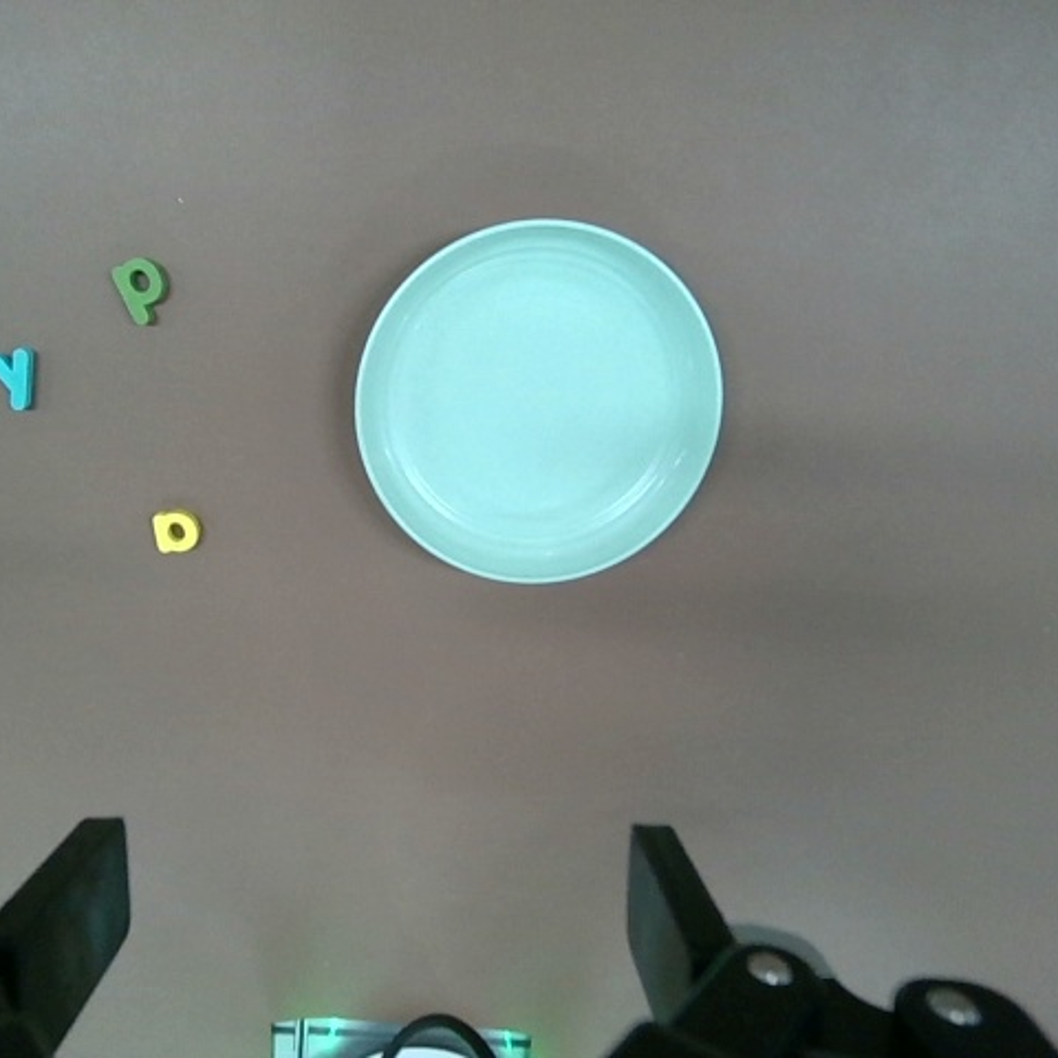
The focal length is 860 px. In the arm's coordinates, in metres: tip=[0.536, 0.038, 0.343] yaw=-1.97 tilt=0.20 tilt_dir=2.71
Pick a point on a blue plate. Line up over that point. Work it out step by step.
Blue plate: pixel (536, 406)
Where the gripper would land: (419, 454)
Error right in the picture ~ 0.066 m
Error up in the picture ~ 0.026 m
Picture right, in the arm's axes = (cos(yaw), sin(yaw)) = (cos(-1.97), sin(-1.97)) = (-0.389, -0.921)
Picture up, in the arm's axes = (-sin(yaw), cos(yaw)) = (0.921, -0.389)
Move = error right * picture right + error up * picture up = 0.066 * (-0.389, -0.921) + 0.026 * (0.921, -0.389) = (-0.002, -0.071) m
New position = tip + move = (0.536, 0.038) + (-0.002, -0.071) = (0.534, -0.033) m
Length of the move = sqrt((-0.002)**2 + (-0.071)**2) = 0.071 m
Lined up already (within 0.02 m)? 0.071 >= 0.02, so no
